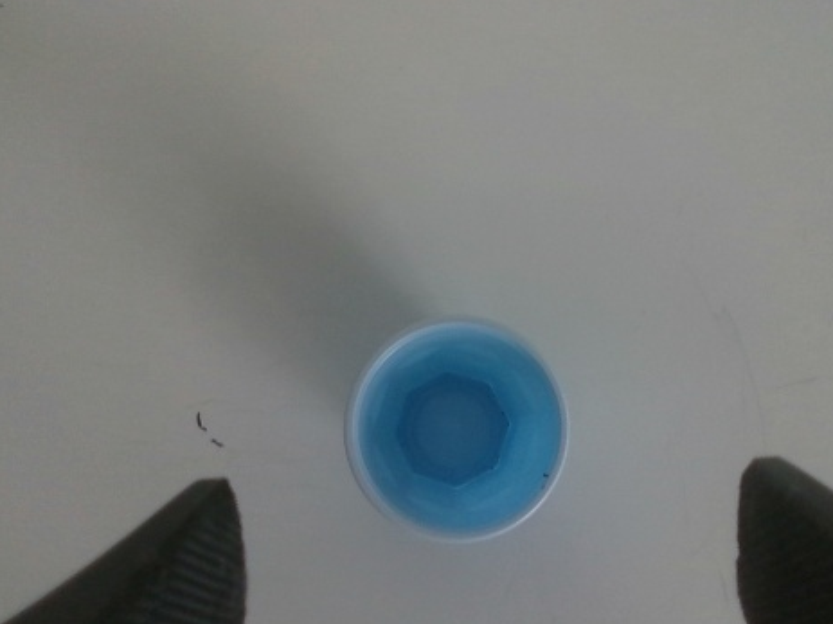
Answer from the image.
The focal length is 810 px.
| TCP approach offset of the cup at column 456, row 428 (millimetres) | 200 |
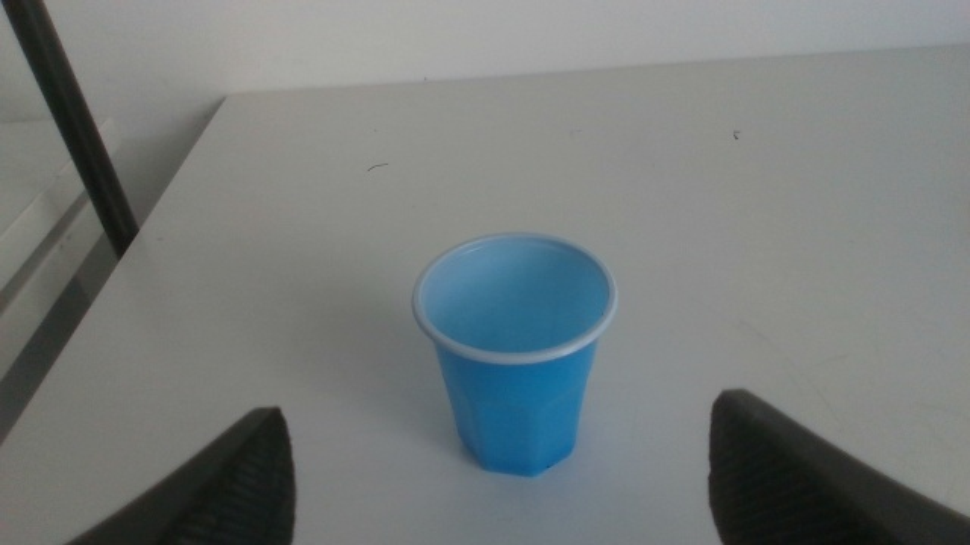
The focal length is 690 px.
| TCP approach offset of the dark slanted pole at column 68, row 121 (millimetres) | 306 |
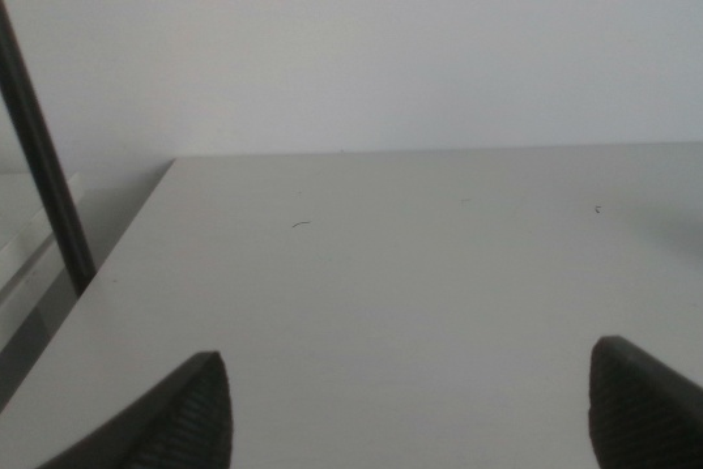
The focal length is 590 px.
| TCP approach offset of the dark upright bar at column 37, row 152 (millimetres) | 299 |
